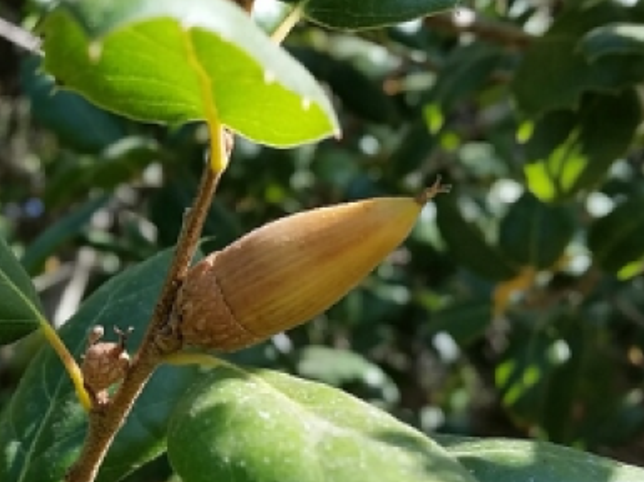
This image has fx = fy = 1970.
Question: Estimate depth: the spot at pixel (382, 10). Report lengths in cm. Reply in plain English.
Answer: The spot at pixel (382, 10) sits 21.3 cm from the camera.

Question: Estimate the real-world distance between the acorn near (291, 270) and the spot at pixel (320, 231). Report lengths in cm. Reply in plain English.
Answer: Going straight from the acorn near (291, 270) to the spot at pixel (320, 231) covers 0.5 cm.

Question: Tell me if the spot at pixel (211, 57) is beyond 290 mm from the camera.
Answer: No.

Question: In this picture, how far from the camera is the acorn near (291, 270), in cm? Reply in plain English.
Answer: The z-distance from the camera to the acorn near (291, 270) is 19.2 cm.

